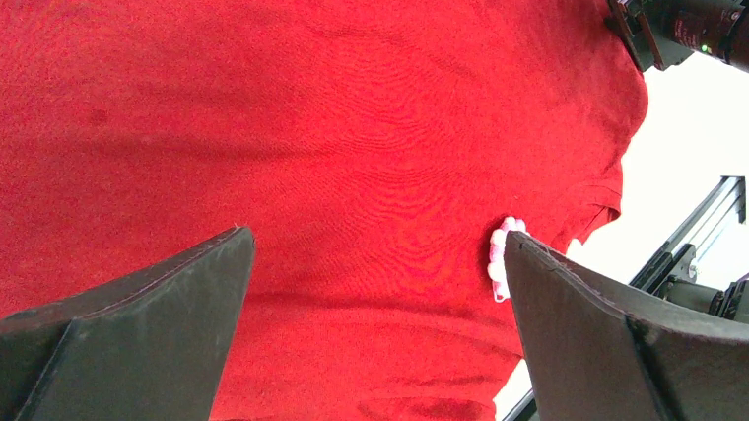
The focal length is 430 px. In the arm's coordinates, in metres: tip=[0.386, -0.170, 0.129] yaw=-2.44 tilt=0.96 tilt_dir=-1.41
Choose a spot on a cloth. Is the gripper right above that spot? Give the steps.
Cloth: pixel (358, 101)
Going straight down, the gripper lands at: (266, 201)
Offset right in the picture ≈ 0.059 m
Offset up in the picture ≈ 0.059 m
Picture right, in the arm's axes = (cos(yaw), sin(yaw)) = (cos(-2.44), sin(-2.44)) = (-0.764, -0.645)
Picture up, in the arm's axes = (-sin(yaw), cos(yaw)) = (0.645, -0.764)
Move = offset right * picture right + offset up * picture up = 0.059 * (-0.764, -0.645) + 0.059 * (0.645, -0.764) = (-0.007, -0.083) m
Target = tip + move = (0.386, -0.170) + (-0.007, -0.083) = (0.379, -0.253) m
Distance to move = sqrt((-0.007)^2 + (-0.083)^2) = 0.083 m
Lined up (within 0.02 m)? 0.083 >= 0.02, so no
